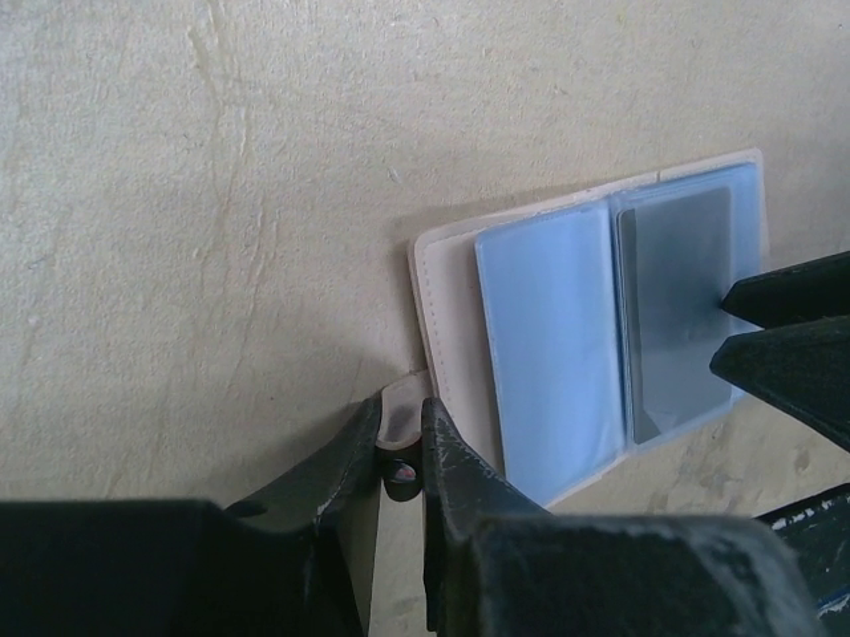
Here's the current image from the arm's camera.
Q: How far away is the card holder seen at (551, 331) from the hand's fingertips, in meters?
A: Approximately 0.053 m.
